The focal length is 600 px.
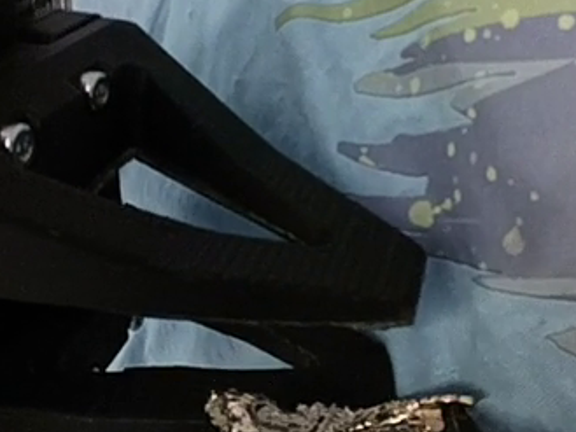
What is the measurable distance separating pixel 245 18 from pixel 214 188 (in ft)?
0.208

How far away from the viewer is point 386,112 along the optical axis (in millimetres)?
110

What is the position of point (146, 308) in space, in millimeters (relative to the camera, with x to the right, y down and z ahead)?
(-20, 13, 82)

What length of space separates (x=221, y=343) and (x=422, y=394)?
6.9cm

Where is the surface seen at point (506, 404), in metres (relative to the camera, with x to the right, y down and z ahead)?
(0.034, 0.031, 0.089)

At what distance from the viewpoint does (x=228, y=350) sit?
0.157 meters

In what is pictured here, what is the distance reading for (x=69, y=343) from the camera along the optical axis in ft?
0.360

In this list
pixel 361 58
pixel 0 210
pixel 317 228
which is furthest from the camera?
pixel 361 58

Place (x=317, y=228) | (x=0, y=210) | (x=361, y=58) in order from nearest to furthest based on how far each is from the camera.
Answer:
1. (x=0, y=210)
2. (x=317, y=228)
3. (x=361, y=58)

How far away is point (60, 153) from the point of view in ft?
0.318

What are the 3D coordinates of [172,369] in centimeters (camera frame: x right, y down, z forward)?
(-2.1, 2.8, 10.5)

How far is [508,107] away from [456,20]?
0.019m

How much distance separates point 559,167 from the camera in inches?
3.24

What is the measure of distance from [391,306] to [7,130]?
6.4 cm

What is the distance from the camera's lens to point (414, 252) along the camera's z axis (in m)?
0.095

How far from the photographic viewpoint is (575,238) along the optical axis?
80 mm

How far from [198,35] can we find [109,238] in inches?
4.29

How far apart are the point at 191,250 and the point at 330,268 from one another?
2.0cm

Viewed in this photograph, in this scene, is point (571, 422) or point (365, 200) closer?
point (571, 422)

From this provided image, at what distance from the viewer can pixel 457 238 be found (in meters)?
0.097

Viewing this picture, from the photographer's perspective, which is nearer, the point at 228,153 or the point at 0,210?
the point at 0,210

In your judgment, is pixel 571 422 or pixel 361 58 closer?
pixel 571 422

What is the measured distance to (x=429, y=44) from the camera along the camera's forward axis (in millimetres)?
102
